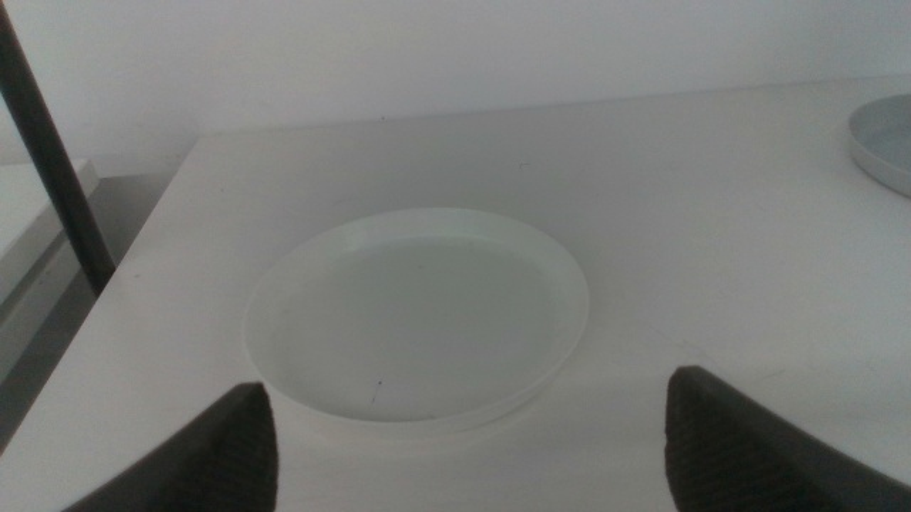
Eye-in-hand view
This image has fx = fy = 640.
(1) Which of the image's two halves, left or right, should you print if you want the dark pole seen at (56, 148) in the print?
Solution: left
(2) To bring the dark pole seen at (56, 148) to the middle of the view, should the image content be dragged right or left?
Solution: right
